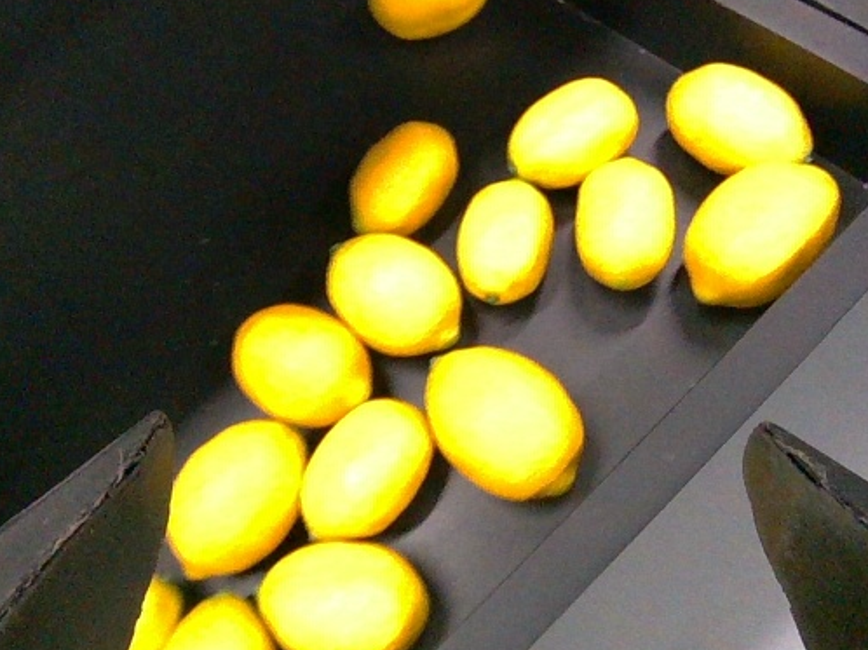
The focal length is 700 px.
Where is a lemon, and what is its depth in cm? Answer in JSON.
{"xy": [767, 222], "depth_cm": 33.6}
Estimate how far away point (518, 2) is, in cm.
48.9
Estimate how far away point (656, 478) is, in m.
0.289
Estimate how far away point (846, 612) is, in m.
0.081
